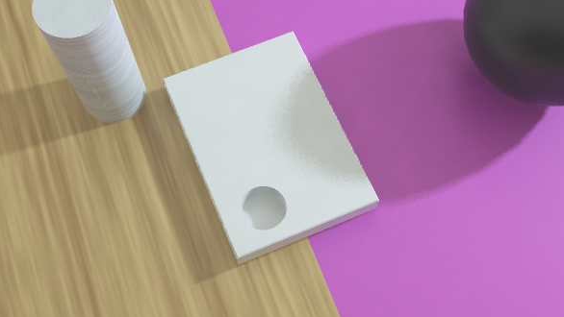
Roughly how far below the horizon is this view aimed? 67°
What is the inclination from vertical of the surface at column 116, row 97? 0°
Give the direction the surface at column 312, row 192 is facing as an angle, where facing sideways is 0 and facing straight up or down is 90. 90°
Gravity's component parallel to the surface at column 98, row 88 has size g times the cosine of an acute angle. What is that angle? 0°
